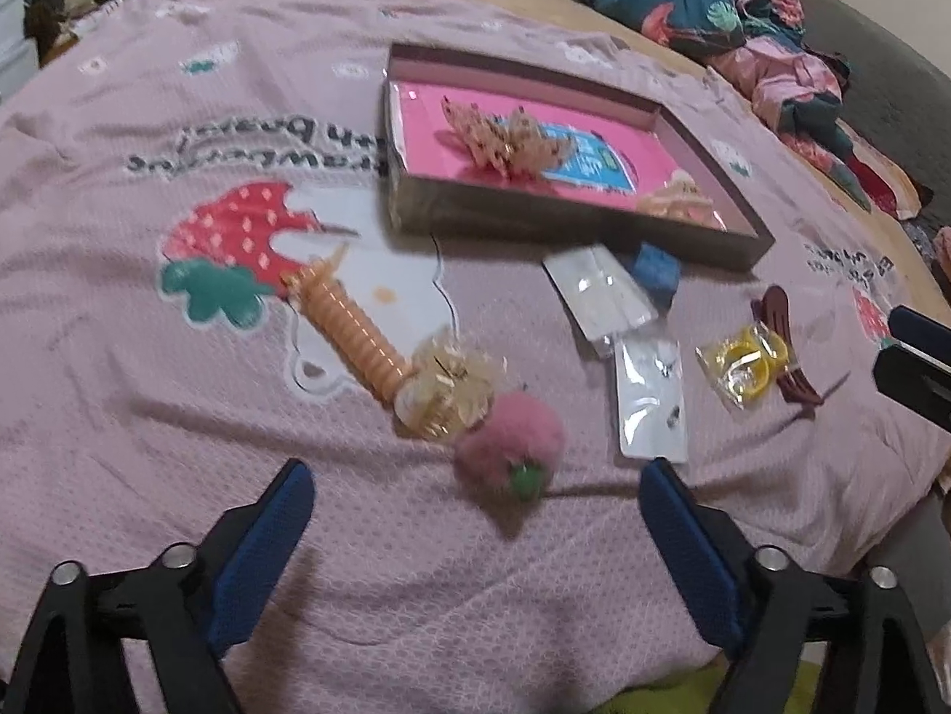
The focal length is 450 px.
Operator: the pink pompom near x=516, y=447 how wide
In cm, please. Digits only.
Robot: 3.1
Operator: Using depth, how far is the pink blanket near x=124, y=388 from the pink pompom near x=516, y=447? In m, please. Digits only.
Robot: 0.159
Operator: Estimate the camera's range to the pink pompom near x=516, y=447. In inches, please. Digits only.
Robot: 5.8
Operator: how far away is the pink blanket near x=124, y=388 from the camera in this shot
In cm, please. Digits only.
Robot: 14.3
